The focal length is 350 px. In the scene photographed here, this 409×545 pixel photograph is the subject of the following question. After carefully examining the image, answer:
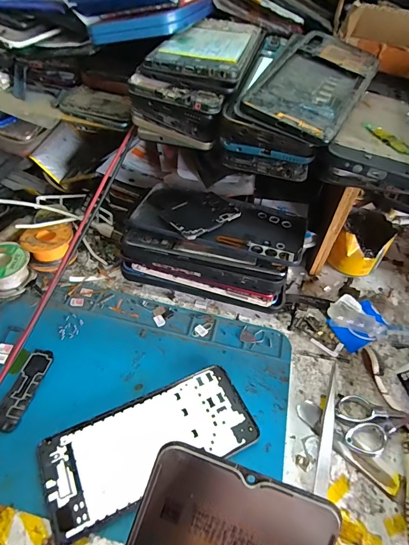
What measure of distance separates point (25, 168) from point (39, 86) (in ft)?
0.385

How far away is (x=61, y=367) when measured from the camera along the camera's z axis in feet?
1.051

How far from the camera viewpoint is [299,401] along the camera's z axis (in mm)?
317

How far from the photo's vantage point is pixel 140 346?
0.341 meters

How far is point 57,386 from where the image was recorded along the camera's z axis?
310mm

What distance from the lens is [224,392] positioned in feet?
1.018

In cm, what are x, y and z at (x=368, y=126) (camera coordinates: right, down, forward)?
(13.2, -11.8, 28.6)

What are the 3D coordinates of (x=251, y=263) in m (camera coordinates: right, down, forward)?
(0.043, -0.009, 0.324)

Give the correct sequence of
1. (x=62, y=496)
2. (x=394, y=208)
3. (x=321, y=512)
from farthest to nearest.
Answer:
(x=394, y=208) → (x=62, y=496) → (x=321, y=512)

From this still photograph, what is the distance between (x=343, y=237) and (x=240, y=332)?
15.8 cm

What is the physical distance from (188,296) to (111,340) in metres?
0.094

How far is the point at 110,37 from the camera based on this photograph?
30.2 cm

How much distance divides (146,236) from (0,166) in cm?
20.8

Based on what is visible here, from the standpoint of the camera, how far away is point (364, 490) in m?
0.274

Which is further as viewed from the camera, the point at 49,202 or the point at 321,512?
the point at 49,202

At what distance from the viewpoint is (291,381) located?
33.0cm

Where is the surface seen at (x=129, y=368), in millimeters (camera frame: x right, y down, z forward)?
(-69, 88, 325)

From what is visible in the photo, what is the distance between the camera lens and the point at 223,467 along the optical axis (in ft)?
0.427

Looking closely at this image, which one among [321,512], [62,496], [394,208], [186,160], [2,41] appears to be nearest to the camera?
[321,512]

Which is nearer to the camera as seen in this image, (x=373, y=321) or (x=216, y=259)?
(x=216, y=259)

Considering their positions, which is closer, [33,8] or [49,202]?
[33,8]

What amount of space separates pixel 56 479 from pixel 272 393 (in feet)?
0.610

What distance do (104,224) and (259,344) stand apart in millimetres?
228
